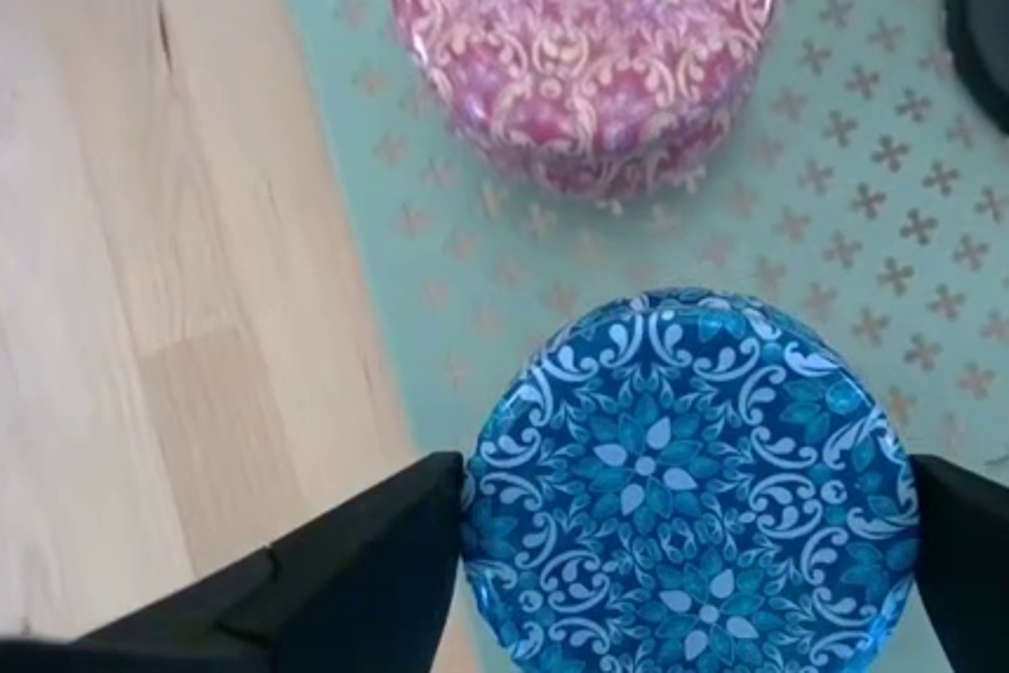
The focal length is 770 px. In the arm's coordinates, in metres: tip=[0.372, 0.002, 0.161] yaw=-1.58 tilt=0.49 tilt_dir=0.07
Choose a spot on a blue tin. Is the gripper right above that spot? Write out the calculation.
Blue tin: pixel (690, 504)
Going straight down, the gripper lands at: (693, 486)
Error right in the image ≈ -0.001 m
Error up in the image ≈ -0.002 m
Image right, in the arm's axes = (cos(yaw), sin(yaw)) = (cos(-1.58), sin(-1.58)) = (-0.009, -1.000)
Image up, in the arm's axes = (-sin(yaw), cos(yaw)) = (1.000, -0.009)
Move = error right * image right + error up * image up = -0.001 * (-0.009, -1.000) + (-0.002) * (1.000, -0.009) = (-0.002, 0.001) m
Goal = tip + move = (0.372, 0.002) + (-0.002, 0.001) = (0.370, 0.003) m
Length of the move = sqrt((-0.002)^2 + 0.001^2) = 0.002 m
Lined up (within 0.02 m)? 0.002 < 0.02, so yes
